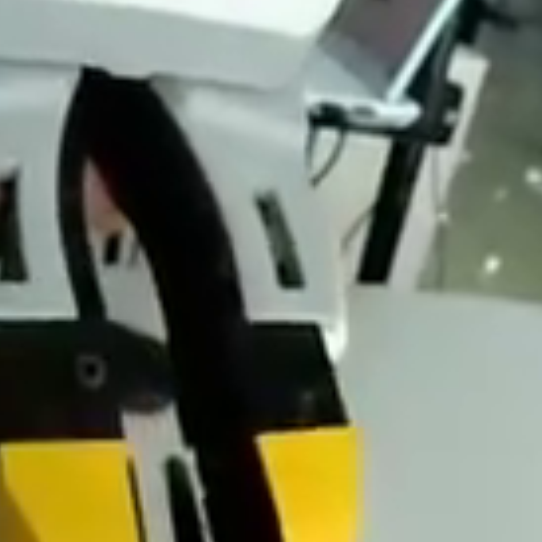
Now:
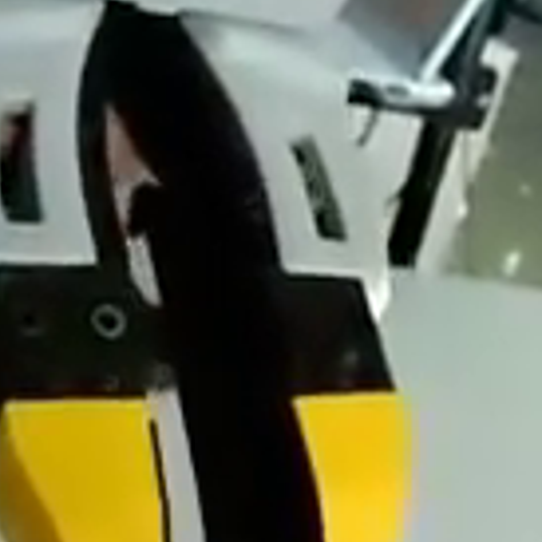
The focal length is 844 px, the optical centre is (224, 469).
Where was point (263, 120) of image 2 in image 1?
[227, 176]
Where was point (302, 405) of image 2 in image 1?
[264, 441]
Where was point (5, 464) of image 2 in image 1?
[0, 500]
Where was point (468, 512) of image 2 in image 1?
[438, 520]
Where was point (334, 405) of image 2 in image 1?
[293, 441]
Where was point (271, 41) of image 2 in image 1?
[232, 100]
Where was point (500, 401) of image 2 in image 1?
[469, 411]
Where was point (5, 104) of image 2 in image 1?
out of view
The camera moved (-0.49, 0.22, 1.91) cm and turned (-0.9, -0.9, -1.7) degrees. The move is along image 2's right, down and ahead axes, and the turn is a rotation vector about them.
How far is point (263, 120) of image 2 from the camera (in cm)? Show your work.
In image 1: (227, 176)
Lens distortion: too large to triangulate
Depth: about 14.9 cm
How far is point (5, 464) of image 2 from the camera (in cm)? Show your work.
In image 1: (0, 500)
Lens distortion: too large to triangulate
Depth: about 11.2 cm
